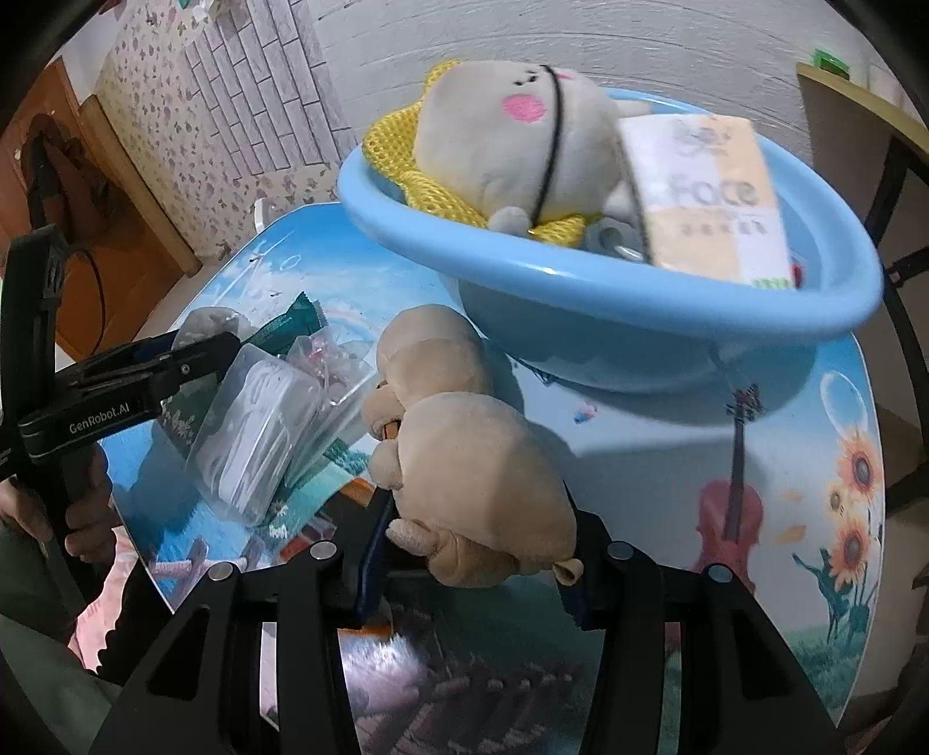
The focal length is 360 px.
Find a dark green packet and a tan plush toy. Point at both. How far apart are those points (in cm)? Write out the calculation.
Dark green packet: pixel (185, 410), depth ~ 19.8 cm
Tan plush toy: pixel (482, 499), depth ~ 8.2 cm
Difference across the image ~ 20.7 cm
Depth difference = 19.8 - 8.2 = 11.6 cm
Distance = sqrt(difference across the image**2 + depth difference**2) = sqrt(20.7**2 + 11.6**2) = 23.7 cm
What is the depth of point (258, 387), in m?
0.149
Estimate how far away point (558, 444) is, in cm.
14.5
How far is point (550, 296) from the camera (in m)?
0.066
